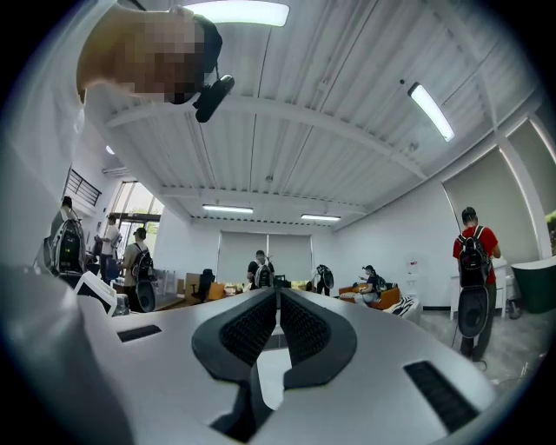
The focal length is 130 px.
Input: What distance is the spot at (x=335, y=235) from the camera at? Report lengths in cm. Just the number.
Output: 500.4
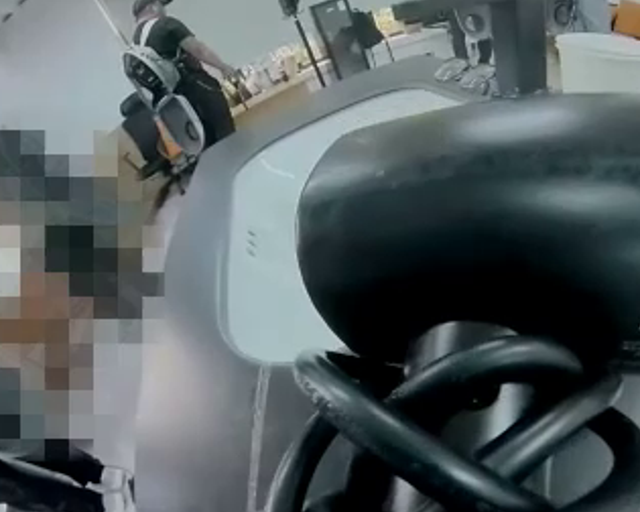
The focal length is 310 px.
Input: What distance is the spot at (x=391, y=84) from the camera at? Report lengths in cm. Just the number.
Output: 49.2
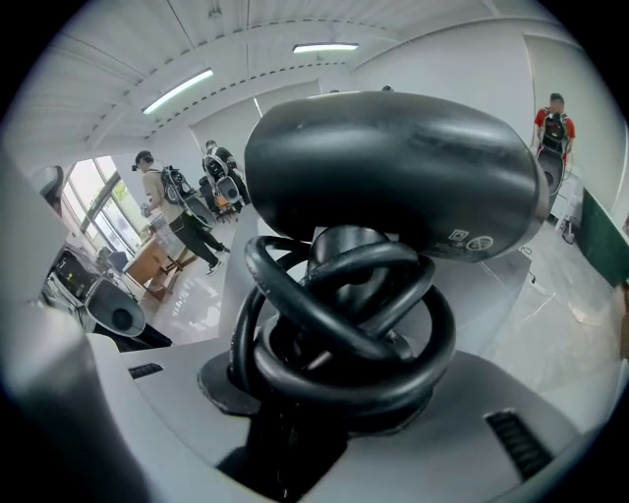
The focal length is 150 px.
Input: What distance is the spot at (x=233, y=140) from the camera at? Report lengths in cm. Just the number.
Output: 285.8
